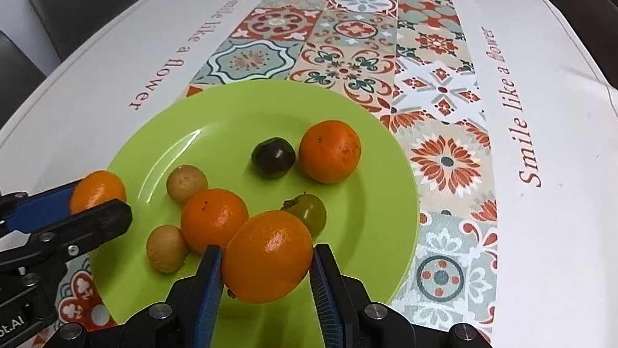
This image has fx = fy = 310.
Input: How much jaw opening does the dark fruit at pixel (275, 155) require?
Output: approximately 2.9cm
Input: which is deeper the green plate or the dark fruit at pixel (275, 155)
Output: the green plate
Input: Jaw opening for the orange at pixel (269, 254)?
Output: approximately 3.9cm
